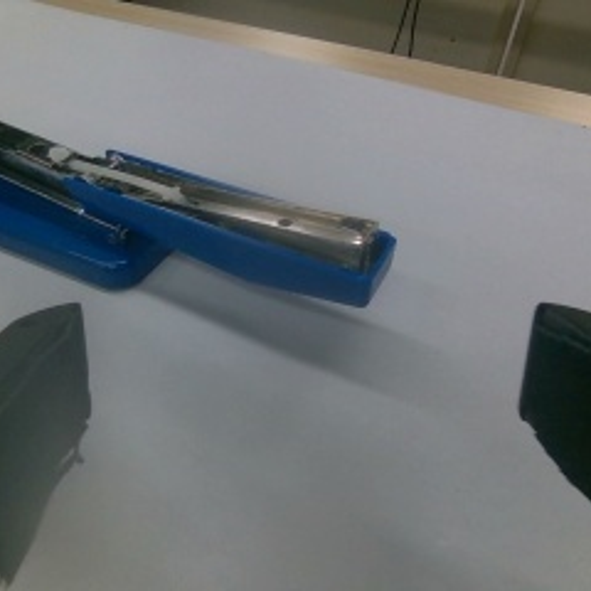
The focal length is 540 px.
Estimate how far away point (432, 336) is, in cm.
17.7
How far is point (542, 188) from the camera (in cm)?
24.0
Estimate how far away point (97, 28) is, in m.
0.39
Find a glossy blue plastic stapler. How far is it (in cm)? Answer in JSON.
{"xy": [92, 215], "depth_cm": 19.2}
